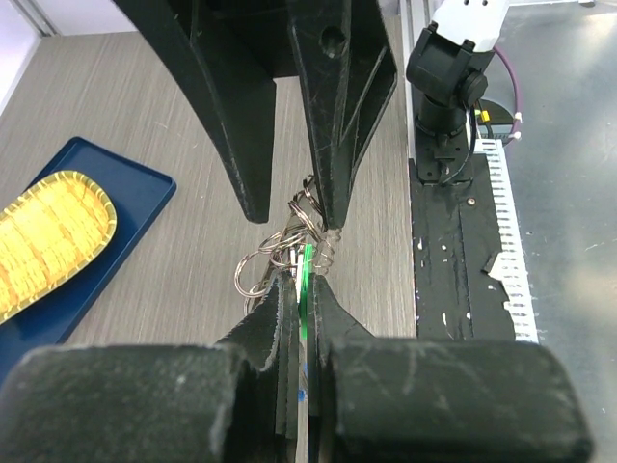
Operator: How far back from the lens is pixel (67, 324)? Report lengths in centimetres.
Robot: 47.6
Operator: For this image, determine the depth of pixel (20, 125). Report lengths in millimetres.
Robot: 649
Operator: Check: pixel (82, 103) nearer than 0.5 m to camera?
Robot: No.
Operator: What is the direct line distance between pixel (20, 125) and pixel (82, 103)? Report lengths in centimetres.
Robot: 11.1
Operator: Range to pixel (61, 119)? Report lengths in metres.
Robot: 0.644
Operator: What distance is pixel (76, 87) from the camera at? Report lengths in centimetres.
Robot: 67.6
